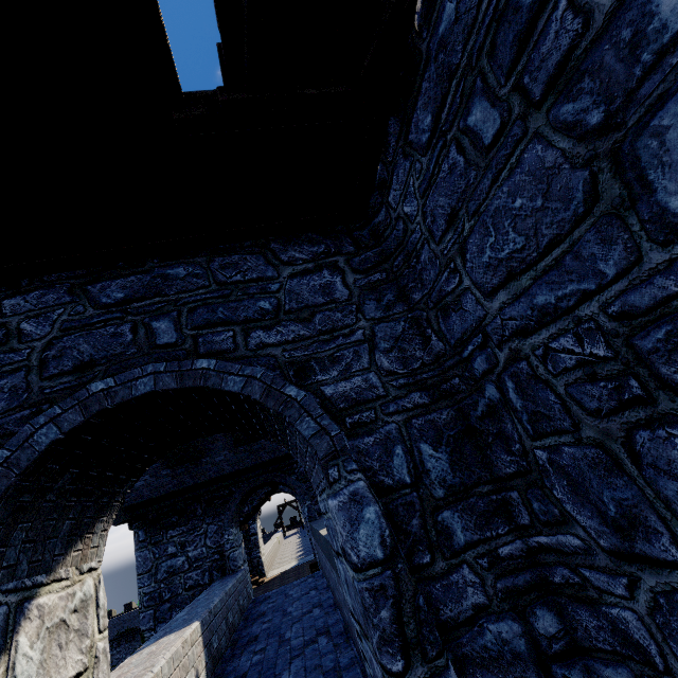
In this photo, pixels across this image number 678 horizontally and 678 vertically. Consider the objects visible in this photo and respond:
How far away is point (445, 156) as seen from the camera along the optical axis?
2.93 metres

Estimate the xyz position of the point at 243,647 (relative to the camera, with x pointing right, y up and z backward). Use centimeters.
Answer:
(-214, -689, -757)

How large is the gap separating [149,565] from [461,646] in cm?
1360

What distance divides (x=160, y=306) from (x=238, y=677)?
690 cm

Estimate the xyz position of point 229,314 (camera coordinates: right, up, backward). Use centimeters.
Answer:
(-123, 28, -380)

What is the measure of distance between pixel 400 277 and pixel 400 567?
2919 millimetres

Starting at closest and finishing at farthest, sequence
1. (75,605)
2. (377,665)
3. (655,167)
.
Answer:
(655,167), (377,665), (75,605)

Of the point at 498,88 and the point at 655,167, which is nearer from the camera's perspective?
the point at 655,167

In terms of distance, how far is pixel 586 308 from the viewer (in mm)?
2055

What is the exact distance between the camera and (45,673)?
3020mm

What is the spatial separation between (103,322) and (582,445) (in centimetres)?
444

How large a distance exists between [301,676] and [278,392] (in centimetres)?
511

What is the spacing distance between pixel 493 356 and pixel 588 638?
2259 millimetres

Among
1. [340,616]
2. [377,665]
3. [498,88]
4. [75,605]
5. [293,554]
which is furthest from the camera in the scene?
[293,554]

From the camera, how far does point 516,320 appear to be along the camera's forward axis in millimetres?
2613

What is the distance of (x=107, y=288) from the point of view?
377 cm

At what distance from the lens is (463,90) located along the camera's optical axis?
256cm

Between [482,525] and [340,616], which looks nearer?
[482,525]

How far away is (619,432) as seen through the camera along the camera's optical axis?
6.72ft

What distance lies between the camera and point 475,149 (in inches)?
102

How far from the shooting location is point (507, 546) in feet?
9.87

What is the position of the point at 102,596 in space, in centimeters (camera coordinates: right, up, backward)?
(-286, -311, -409)
